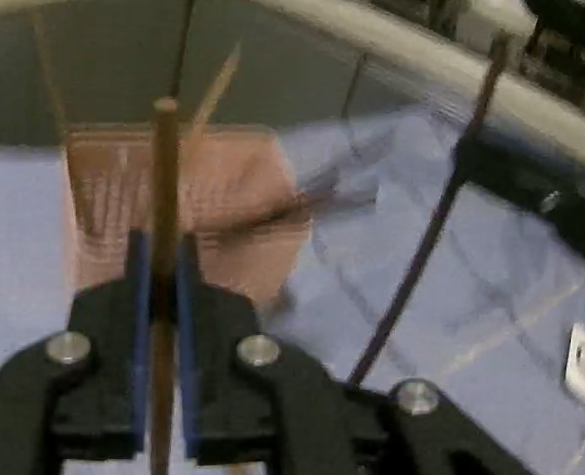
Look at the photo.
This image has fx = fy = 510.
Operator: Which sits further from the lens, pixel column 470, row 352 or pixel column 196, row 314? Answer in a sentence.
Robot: Between pixel column 196, row 314 and pixel column 470, row 352, the greater distance from the camera belongs to pixel column 470, row 352.
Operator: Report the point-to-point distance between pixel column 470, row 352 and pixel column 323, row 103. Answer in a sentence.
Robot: As the crow flies, pixel column 470, row 352 to pixel column 323, row 103 is 0.578 m.
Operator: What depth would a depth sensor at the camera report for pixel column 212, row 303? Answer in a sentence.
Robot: Relative to the camera, pixel column 212, row 303 sits at a depth of 0.096 m.
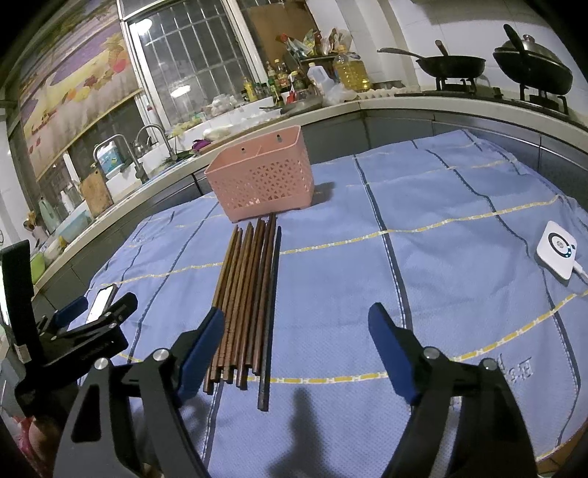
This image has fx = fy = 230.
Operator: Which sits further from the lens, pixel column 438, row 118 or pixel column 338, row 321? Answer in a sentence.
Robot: Between pixel column 338, row 321 and pixel column 438, row 118, the greater distance from the camera belongs to pixel column 438, row 118.
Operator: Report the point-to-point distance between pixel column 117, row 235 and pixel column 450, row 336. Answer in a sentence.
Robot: As the crow flies, pixel column 117, row 235 to pixel column 450, row 336 is 1.022 m.
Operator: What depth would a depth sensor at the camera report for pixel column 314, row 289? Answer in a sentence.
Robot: Relative to the camera, pixel column 314, row 289 sits at a depth of 0.223 m.
